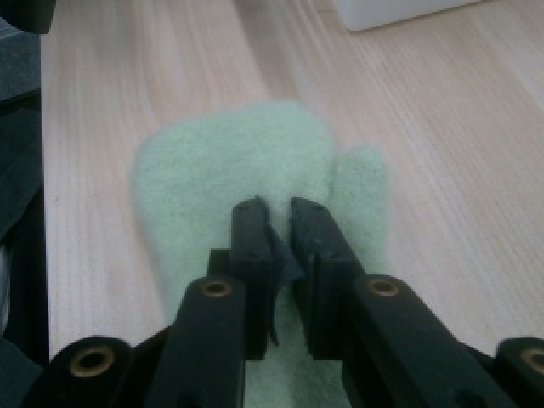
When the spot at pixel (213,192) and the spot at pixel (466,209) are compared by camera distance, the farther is the spot at pixel (466,209).
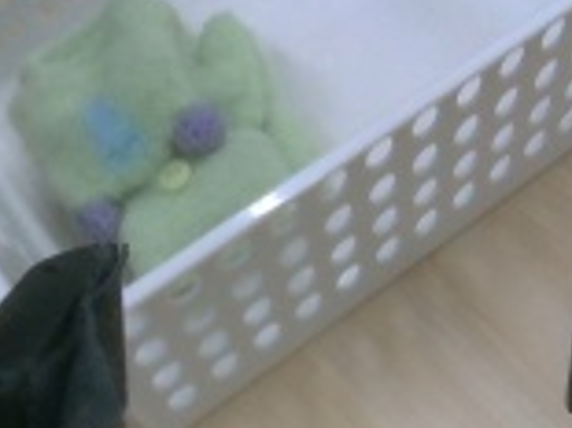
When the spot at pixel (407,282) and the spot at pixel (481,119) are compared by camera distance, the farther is the spot at pixel (407,282).
